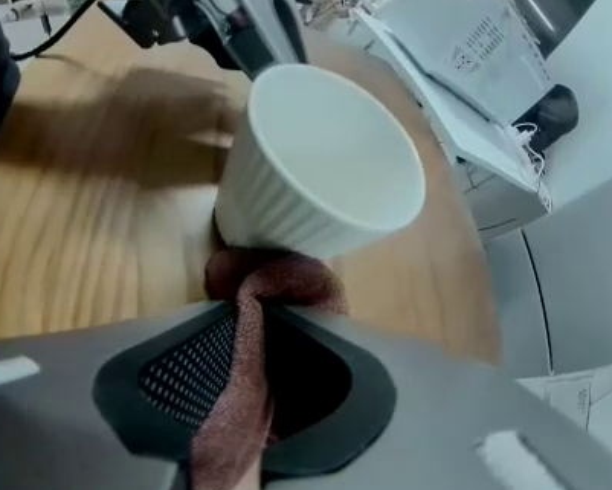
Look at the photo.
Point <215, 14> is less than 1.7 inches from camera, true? no
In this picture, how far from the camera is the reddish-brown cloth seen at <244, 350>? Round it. It's 4 inches away.
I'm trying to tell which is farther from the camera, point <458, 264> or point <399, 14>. I'd go with point <399, 14>.
